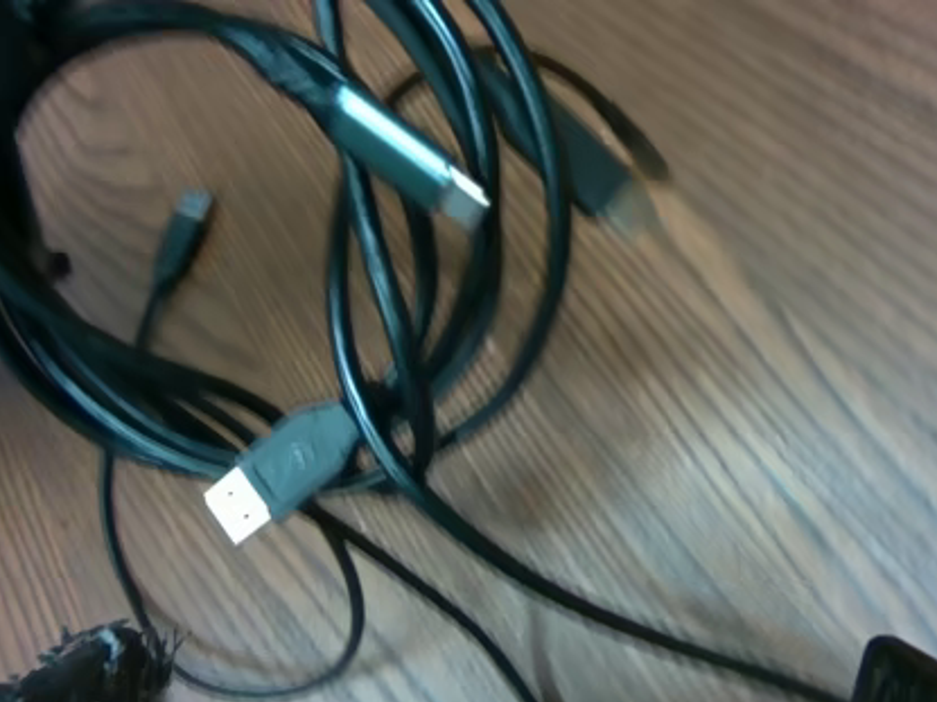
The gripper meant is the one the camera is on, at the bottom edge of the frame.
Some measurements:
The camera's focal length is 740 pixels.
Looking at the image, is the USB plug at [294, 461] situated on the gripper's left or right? Left
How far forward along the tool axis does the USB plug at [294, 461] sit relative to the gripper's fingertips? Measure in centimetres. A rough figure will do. 6 cm
